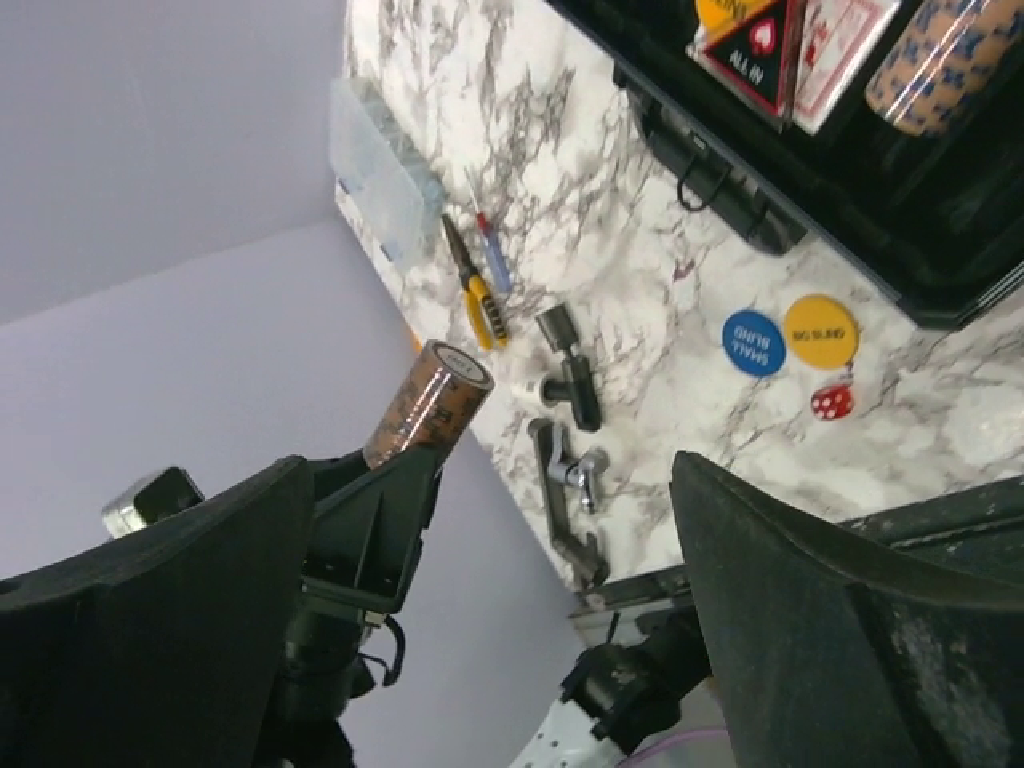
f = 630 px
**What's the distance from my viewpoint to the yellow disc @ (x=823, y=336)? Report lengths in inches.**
around 15.1 inches

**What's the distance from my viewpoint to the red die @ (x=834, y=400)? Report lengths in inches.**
around 15.0 inches

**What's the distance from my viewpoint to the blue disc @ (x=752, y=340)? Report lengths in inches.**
around 16.8 inches

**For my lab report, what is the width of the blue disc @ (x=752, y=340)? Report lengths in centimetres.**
around 4.9 centimetres

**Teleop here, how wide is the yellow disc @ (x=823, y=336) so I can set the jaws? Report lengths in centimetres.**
around 4.6 centimetres

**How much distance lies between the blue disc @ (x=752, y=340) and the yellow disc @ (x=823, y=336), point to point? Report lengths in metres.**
around 0.052 metres

